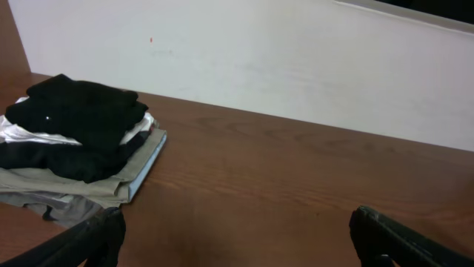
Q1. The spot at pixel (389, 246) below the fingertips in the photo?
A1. yes

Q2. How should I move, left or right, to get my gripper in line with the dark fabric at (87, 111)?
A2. left

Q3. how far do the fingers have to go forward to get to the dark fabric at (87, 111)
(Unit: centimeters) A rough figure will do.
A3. 33

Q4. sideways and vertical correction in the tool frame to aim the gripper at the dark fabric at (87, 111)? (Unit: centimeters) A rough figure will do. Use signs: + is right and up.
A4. [-27, -8]

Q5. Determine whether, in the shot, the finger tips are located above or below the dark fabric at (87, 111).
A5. below

